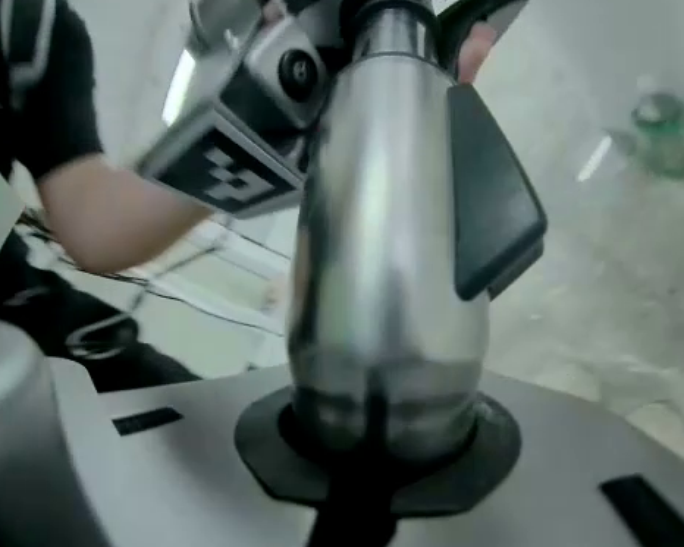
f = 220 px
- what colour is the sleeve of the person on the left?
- The sleeve is black.
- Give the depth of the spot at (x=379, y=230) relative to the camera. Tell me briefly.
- Somewhere near 8.1 cm.
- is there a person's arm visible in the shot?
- Yes, a bare forearm shows on the left side.
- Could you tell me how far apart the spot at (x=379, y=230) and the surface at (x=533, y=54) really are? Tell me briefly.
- I'd say 150.3 cm.
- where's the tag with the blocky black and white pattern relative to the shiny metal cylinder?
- The patterned tag is next to the metal cylinder, on its left.
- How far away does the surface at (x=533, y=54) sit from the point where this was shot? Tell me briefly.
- Maybe 54.0 cm.
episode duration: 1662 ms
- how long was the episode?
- 1662 ms
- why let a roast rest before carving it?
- Resting lets the juices settle back into the meat so less runs out when you cut it.
